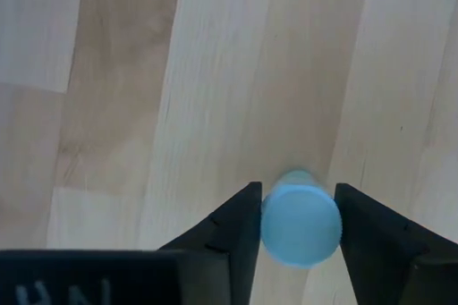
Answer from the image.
Operator: check: width of the blue-capped bottle near (298, 226) < 4 cm? True or false?
Robot: true
Operator: depth from camera for the blue-capped bottle near (298, 226)
Use cm. Roughly is fine. Answer in a sentence.
Robot: The depth is 9 cm.
